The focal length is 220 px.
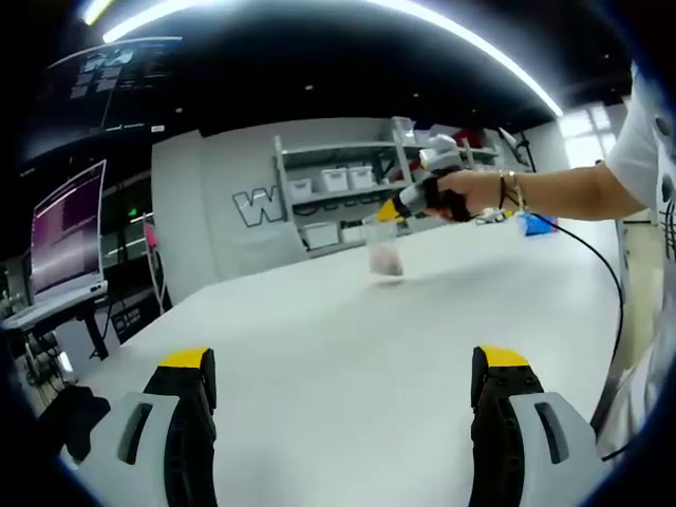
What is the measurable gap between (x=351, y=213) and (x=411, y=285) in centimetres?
288.9

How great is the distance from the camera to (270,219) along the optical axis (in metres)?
2.819

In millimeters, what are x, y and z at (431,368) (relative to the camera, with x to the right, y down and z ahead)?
(73, 93, 154)

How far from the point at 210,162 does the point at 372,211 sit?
2477 mm

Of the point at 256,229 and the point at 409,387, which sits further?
the point at 256,229

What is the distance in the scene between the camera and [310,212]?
298.8cm

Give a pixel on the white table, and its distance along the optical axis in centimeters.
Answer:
(318, 329), 28.8 centimeters

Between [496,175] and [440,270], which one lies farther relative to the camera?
[440,270]

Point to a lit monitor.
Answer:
[64, 237]

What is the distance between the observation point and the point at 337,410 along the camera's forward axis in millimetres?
131

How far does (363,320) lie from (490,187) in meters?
0.269

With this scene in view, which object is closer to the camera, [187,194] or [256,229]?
[187,194]

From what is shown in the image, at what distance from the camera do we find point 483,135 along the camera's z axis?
3.766 meters

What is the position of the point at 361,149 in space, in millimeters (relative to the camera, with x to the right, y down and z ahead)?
(254, -1344, 2662)

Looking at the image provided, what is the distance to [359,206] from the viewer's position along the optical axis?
10.671ft

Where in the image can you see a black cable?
(621,299)

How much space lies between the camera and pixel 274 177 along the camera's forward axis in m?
2.822

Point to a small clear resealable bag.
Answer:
(385,247)

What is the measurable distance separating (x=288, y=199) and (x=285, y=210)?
659 millimetres

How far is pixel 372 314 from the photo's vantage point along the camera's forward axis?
0.304 metres

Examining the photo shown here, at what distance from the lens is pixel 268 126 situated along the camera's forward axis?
277.7 cm
